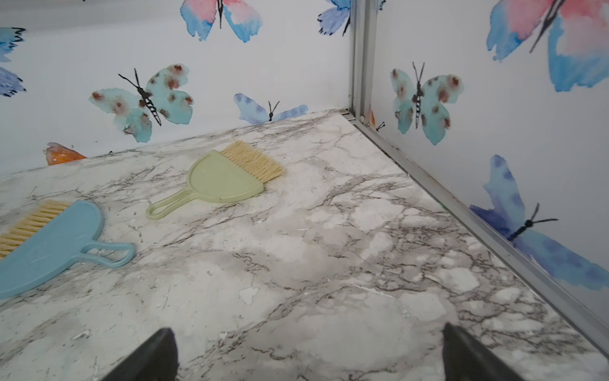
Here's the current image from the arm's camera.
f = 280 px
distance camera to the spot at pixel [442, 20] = 33.5cm.
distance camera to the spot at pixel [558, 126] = 24.2cm.
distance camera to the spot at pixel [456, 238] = 25.9cm.
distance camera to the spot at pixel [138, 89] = 42.9cm.
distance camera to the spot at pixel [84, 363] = 19.2cm.
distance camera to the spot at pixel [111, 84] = 41.5cm.
